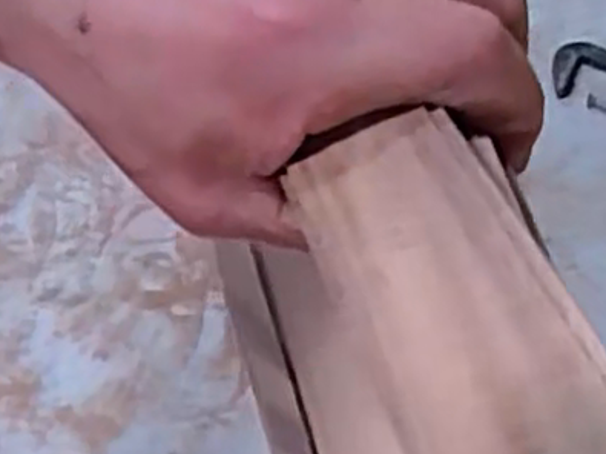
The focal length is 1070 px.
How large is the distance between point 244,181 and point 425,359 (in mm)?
73

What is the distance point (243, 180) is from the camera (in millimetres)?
241

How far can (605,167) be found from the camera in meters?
1.535

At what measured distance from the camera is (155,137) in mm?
240

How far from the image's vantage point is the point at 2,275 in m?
1.383

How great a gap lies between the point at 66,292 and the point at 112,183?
0.509 feet

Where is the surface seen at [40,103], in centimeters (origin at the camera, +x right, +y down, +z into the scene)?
(-35.9, -16.9, 147.9)

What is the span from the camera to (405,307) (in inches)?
7.69

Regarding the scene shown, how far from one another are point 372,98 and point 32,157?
129.7 cm

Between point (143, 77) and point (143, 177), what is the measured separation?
0.087 feet

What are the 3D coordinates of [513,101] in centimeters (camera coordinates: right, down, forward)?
(4.5, -2.7, 22.7)

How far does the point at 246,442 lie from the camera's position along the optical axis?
4.212 feet

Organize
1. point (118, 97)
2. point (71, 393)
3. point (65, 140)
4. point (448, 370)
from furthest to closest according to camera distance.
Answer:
1. point (65, 140)
2. point (71, 393)
3. point (118, 97)
4. point (448, 370)

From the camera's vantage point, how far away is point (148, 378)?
133.2cm

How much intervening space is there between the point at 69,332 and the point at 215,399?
206 mm

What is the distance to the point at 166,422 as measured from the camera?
4.297 feet

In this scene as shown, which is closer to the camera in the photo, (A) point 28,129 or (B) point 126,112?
(B) point 126,112

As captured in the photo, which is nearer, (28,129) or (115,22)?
(115,22)

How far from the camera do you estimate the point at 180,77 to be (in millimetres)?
228

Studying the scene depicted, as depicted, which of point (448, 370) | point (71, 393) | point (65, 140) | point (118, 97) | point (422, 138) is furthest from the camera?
point (65, 140)

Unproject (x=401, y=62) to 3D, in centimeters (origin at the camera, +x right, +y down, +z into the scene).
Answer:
(2.0, -3.4, 21.8)

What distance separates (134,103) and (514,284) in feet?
0.325

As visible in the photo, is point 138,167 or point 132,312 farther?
point 132,312
